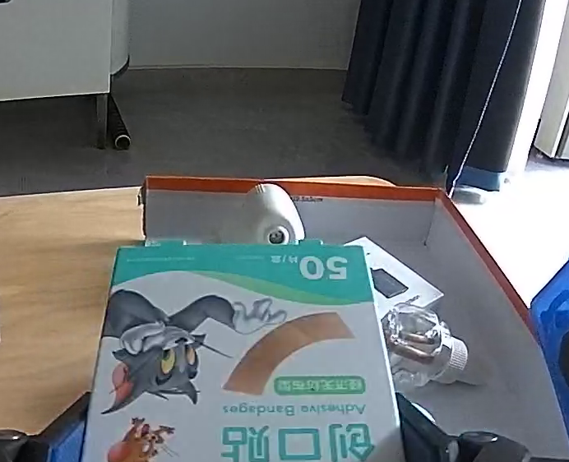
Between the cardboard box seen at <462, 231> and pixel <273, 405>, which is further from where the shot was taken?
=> That's the cardboard box seen at <462, 231>.
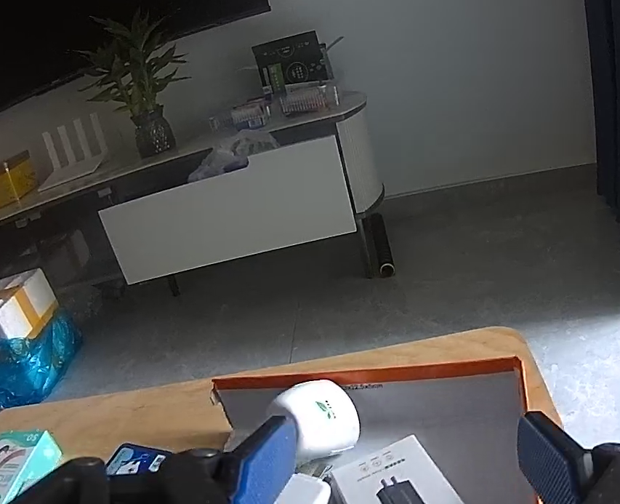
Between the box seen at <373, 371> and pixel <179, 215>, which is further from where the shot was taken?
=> That's pixel <179, 215>.
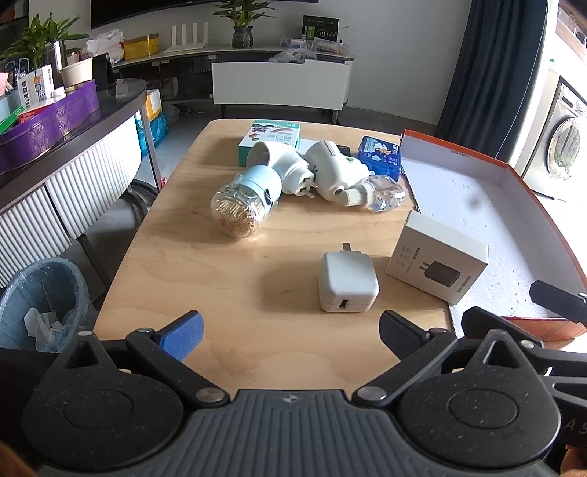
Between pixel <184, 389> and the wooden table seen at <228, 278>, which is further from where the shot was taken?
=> That's the wooden table seen at <228, 278>.
